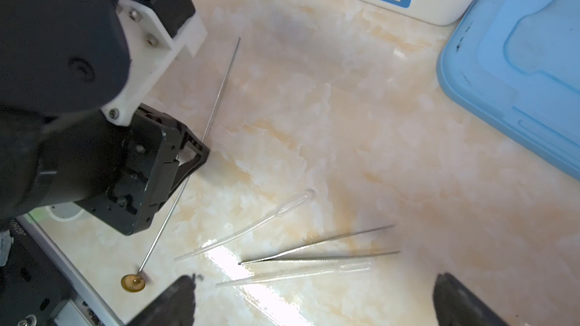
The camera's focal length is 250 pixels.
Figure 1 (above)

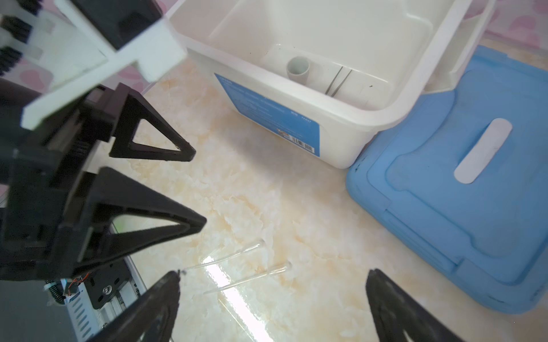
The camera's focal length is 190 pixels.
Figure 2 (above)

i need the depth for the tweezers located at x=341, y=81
14.6 inches

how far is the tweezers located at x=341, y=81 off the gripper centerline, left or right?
right by 5.5 inches

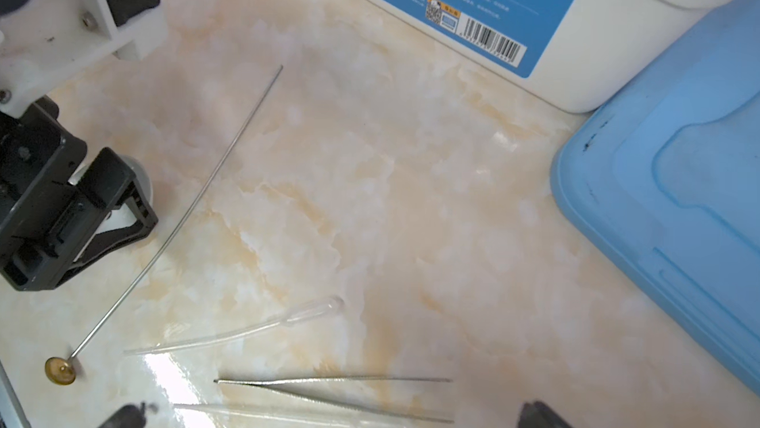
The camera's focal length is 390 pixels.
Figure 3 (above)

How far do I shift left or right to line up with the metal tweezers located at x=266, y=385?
left by 1.4 inches

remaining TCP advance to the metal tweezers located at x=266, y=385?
4.0 inches

